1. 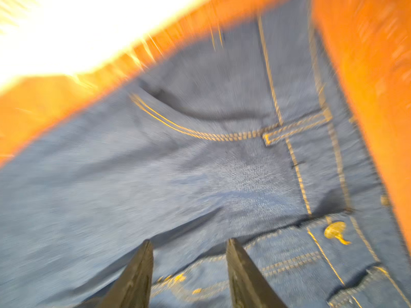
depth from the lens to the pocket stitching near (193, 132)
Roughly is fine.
~0.18 m
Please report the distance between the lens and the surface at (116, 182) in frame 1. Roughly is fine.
~0.20 m
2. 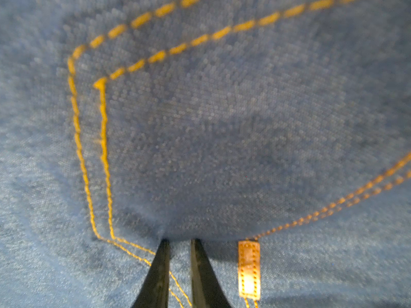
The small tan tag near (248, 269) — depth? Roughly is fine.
~0.10 m
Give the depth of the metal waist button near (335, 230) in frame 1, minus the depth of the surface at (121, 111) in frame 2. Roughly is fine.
0.13 m
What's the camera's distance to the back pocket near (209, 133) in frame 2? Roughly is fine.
~0.07 m
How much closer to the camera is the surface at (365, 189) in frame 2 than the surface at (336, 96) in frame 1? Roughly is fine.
0.09 m
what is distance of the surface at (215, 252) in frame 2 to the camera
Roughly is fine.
~0.09 m
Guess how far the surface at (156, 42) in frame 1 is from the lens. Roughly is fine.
~0.17 m
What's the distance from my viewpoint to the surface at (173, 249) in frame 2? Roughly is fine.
~0.09 m
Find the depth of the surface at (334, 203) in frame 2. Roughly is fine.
~0.08 m
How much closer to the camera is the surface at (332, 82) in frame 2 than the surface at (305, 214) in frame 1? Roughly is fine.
0.12 m
